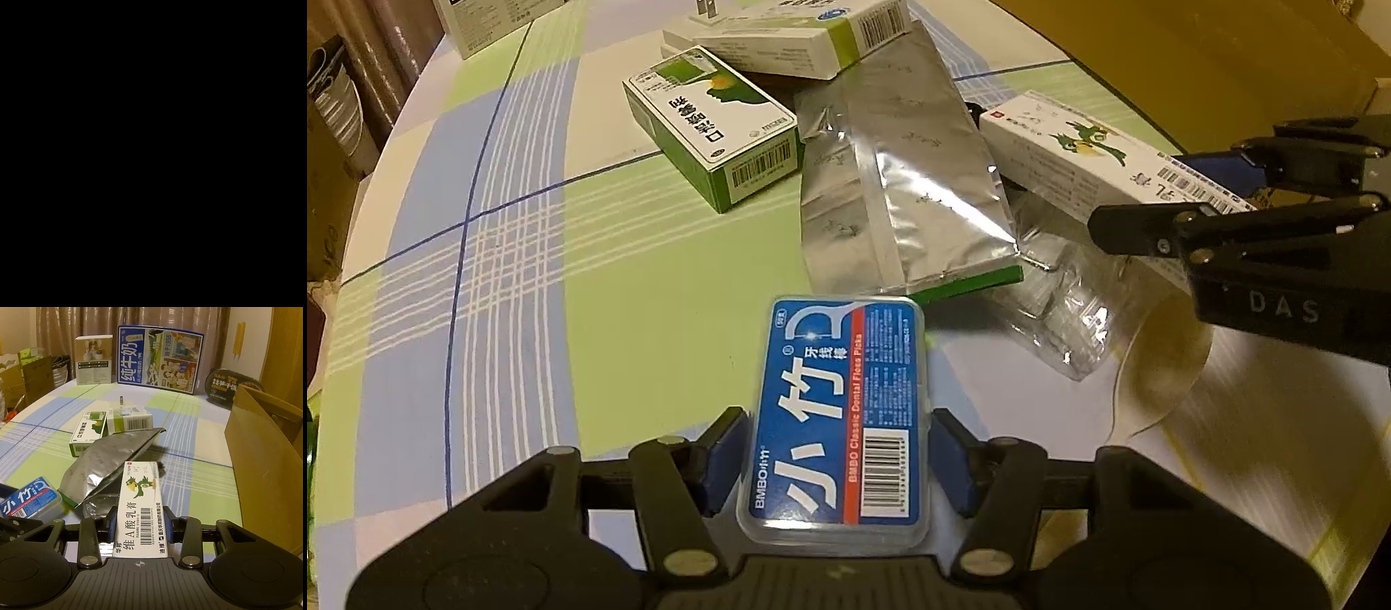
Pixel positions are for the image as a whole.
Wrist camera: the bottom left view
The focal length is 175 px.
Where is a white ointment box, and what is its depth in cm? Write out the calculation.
Pixel: (140, 507)
Edges: (117, 509), (163, 509)
Size in the image = 163 − 117 = 46 px
True size ≈ 3.5 cm
Distance from the camera = focal length × true size ÷ size in the image = 175 × 3.5 ÷ 46 = 13.3 cm
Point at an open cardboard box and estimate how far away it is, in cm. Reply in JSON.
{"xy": [280, 470], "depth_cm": 13.8}
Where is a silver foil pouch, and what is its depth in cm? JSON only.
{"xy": [105, 470], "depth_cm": 20.1}
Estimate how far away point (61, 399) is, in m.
0.473
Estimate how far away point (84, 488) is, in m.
0.185
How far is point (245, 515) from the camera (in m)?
0.204
